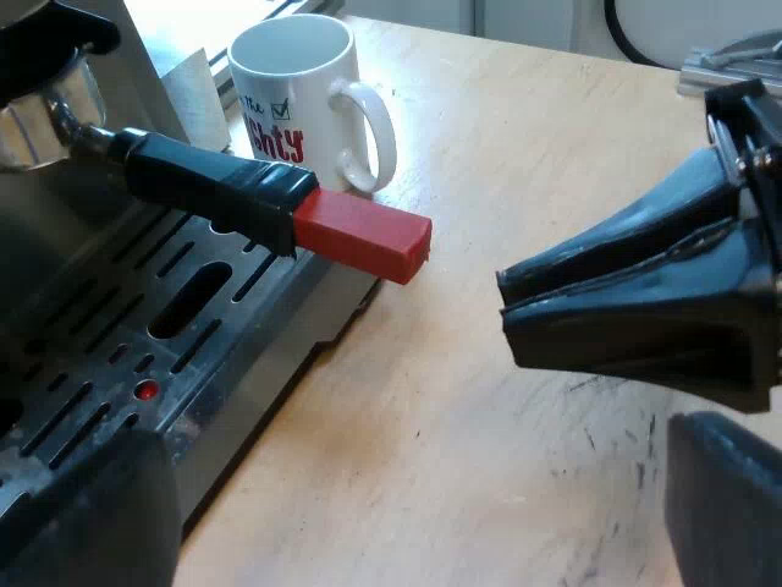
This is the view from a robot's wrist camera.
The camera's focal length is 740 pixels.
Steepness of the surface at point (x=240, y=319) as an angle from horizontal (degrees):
2
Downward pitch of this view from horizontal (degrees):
45
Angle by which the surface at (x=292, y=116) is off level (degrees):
88
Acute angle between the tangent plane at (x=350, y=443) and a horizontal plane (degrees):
0
